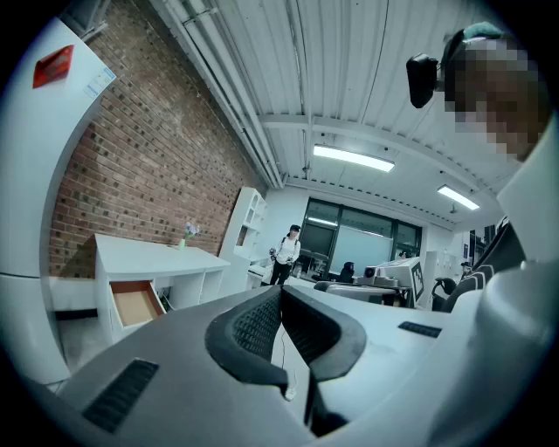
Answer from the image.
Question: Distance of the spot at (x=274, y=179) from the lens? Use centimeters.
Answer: 333 cm

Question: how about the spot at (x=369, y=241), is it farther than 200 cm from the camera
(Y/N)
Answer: Y

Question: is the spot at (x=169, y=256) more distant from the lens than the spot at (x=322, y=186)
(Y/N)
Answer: N

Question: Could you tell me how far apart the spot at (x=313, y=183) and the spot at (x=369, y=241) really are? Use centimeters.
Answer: 232 cm

